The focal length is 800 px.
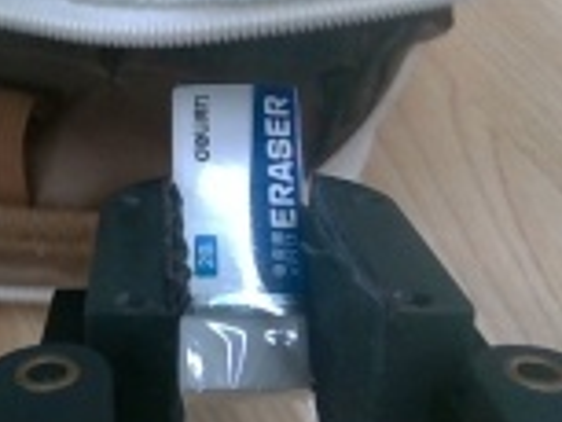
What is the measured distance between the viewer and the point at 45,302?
13.4 cm

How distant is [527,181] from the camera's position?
0.157 metres

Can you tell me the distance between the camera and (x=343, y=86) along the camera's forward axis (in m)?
0.129

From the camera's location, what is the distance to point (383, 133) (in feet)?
0.524

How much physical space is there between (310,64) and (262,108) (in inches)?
1.29

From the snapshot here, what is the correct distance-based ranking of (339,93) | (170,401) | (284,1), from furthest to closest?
1. (339,93)
2. (284,1)
3. (170,401)

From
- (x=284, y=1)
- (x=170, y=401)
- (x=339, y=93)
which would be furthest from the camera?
(x=339, y=93)

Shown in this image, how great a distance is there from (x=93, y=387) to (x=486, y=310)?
0.093m

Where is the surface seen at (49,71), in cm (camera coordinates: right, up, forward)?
(-4.4, 2.6, 14.5)

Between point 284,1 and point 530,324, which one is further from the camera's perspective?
point 530,324

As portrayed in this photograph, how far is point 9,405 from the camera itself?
64mm

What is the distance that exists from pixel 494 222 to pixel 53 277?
0.080 m

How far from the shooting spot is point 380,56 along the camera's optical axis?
0.126 metres

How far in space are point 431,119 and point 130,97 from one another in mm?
59

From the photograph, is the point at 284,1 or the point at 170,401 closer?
the point at 170,401

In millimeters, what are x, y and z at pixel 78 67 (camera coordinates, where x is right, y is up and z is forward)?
(-38, 27, 147)

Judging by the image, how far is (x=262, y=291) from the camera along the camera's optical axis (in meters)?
0.094

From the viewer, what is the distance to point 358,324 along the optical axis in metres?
0.080

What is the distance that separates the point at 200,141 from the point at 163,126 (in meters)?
0.044

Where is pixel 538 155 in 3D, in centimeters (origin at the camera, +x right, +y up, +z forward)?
(4.8, 1.1, 15.9)

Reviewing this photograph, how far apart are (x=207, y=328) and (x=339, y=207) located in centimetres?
2.1

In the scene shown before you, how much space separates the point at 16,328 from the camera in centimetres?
13.8

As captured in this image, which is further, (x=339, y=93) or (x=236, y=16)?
(x=339, y=93)
